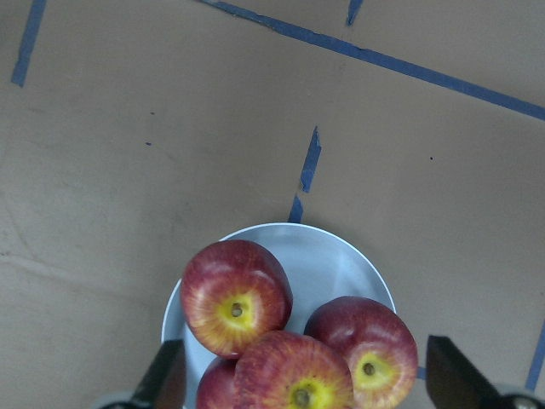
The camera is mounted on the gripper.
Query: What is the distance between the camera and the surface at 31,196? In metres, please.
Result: Roughly 0.305 metres from the viewpoint.
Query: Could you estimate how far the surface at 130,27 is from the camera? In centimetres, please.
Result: That's 30.3 centimetres.
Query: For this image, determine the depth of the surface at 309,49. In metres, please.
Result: 0.311 metres.
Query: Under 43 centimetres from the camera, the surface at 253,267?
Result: Yes.
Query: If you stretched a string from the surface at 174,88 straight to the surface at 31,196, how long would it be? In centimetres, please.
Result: About 14.0 centimetres.
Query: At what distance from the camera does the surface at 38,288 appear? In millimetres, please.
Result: 309 millimetres or so.
